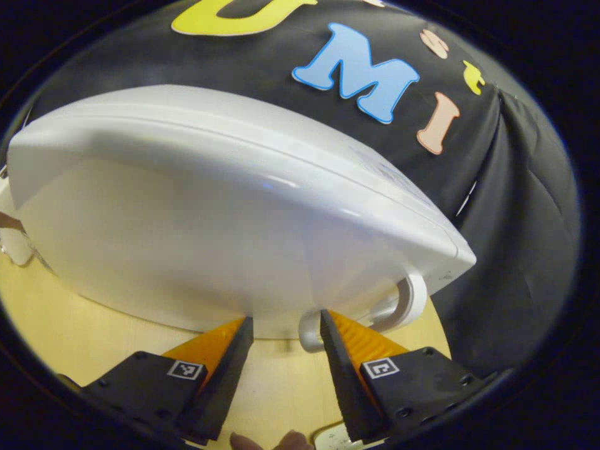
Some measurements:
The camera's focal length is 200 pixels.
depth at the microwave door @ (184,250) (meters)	0.08
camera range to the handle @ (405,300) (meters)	0.12
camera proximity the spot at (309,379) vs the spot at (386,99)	spot at (309,379)
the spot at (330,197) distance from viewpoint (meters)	0.08
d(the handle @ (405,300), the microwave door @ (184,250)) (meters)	0.14
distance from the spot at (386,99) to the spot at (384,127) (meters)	0.12
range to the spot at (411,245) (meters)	0.10
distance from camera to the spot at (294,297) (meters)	0.12
